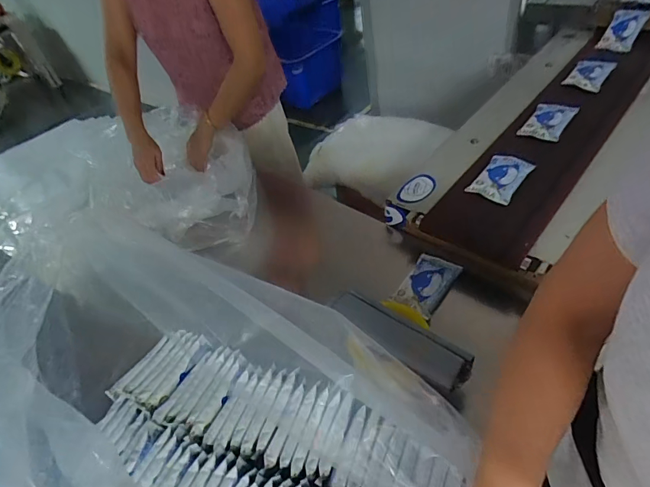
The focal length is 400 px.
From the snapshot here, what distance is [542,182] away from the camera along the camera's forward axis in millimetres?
822

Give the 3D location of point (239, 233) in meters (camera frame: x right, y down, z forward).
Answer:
(-0.210, -0.026, 0.979)

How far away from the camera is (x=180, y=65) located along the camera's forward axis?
3.275ft

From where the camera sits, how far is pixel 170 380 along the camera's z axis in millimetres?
665

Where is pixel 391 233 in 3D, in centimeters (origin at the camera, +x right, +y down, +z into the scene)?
(15.8, -2.3, 94.5)

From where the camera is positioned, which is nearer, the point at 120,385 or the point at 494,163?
the point at 120,385

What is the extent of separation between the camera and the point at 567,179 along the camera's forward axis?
0.82 m

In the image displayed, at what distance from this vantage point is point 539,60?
1.16 metres

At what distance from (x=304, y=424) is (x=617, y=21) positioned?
1441mm

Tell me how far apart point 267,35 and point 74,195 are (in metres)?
0.78

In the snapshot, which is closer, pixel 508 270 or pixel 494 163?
pixel 508 270

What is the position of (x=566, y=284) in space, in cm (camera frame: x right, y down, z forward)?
(19.6, 3.3, 32.4)

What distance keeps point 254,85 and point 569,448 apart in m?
1.10

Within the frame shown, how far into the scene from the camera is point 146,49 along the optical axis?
1053 mm

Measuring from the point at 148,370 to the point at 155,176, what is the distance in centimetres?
55.7

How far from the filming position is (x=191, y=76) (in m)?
1.02

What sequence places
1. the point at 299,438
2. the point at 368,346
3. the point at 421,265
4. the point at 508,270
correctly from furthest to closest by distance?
the point at 421,265, the point at 508,270, the point at 299,438, the point at 368,346

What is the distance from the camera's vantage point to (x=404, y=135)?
145.9cm

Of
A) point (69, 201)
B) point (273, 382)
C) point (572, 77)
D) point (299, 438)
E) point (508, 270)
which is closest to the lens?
point (299, 438)

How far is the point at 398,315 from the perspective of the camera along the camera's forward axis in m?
0.67

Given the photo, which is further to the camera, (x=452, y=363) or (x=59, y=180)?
(x=59, y=180)

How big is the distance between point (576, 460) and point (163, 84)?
3.955 ft

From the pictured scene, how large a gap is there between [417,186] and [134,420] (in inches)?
27.19
